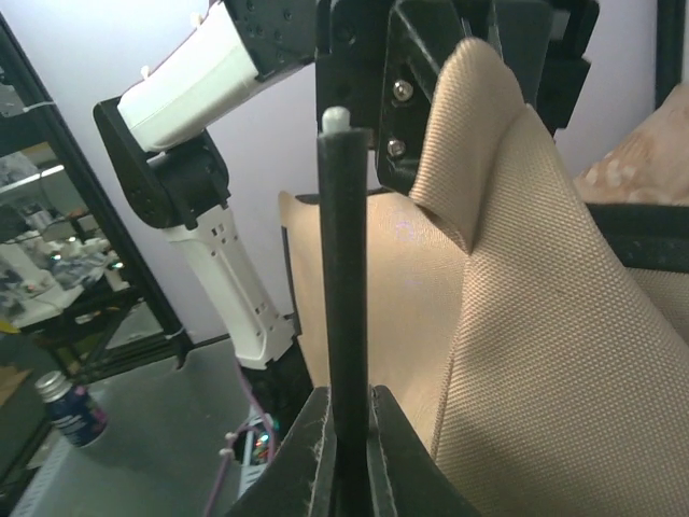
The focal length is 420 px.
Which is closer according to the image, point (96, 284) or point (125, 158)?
point (125, 158)

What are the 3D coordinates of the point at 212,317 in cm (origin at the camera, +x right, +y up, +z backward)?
(-26.5, -11.9, -87.6)

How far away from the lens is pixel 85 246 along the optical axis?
53.27 inches

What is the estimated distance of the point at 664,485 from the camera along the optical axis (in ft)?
0.261

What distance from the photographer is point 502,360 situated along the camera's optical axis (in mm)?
90

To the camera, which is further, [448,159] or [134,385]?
[134,385]

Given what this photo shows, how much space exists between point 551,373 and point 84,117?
804 millimetres

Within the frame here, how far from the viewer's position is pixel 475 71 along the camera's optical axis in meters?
0.077

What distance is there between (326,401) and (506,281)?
44mm

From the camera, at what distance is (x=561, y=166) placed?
0.285 ft

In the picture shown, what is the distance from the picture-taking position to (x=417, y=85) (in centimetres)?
13.8

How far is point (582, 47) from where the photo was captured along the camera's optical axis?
156 mm

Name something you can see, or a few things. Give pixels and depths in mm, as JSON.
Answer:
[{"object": "thin black pole", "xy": [341, 269], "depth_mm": 62}]

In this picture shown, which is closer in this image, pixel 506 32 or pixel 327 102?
pixel 506 32

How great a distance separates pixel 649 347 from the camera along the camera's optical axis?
8.0cm

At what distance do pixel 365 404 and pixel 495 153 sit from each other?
0.189ft

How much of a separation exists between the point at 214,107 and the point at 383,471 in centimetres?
32.2

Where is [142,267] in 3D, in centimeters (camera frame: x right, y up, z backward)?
(-37.7, -1.5, -80.2)
